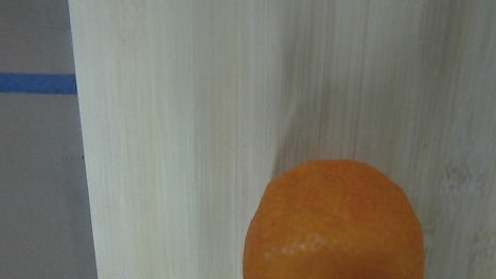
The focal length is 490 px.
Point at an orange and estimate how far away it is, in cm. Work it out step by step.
Pixel: (334, 256)
Opposite edges: (244, 260), (423, 260)
Span in pixels = 423 - 244 = 179 px
Real span ~ 6.7 cm
Distance from the camera = focal length * real span / span in pixels = 490 * 6.7 / 179 = 18.3 cm
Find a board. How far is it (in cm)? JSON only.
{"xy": [438, 37], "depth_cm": 20.5}
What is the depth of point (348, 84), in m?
0.214
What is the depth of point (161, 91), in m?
0.222
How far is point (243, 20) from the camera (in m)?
0.209
